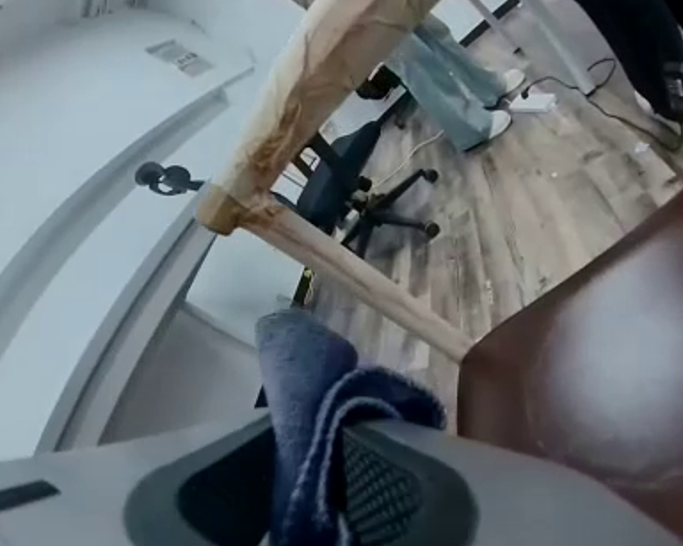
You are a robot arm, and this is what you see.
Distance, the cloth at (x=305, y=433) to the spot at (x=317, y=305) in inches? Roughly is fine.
~60 inches.
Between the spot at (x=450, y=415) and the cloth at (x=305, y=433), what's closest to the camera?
The cloth at (x=305, y=433).
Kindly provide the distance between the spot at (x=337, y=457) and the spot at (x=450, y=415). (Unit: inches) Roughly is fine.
~26 inches.
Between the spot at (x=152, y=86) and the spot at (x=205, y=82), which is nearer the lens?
The spot at (x=152, y=86).
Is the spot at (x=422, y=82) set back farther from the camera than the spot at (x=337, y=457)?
Yes.
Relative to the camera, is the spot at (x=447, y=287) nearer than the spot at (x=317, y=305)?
Yes.
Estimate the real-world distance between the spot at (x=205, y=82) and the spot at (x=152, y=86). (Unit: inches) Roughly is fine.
~19 inches.
